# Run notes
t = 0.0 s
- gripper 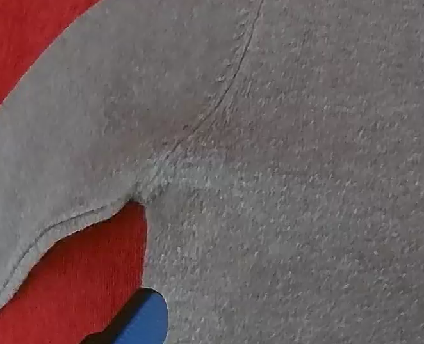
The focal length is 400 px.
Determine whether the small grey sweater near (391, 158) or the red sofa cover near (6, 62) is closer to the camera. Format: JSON {"answer": "small grey sweater"}
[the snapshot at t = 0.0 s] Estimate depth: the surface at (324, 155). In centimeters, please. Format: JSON {"answer_cm": 15.1}
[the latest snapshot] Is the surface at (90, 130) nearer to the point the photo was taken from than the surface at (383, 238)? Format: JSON {"answer": false}
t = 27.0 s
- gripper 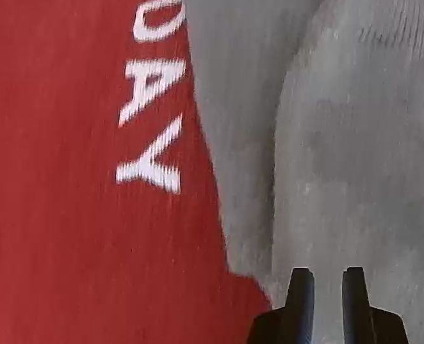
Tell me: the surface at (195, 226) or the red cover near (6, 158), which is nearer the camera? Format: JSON {"answer": "surface at (195, 226)"}
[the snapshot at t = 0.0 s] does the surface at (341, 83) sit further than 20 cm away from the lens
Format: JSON {"answer": false}
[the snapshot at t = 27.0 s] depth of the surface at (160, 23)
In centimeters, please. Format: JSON {"answer_cm": 20.2}
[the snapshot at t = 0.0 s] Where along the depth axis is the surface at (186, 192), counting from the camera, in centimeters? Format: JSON {"answer_cm": 16.9}
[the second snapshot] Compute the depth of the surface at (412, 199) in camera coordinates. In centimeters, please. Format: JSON {"answer_cm": 13.4}
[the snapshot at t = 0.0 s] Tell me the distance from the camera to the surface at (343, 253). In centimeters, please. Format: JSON {"answer_cm": 14.1}
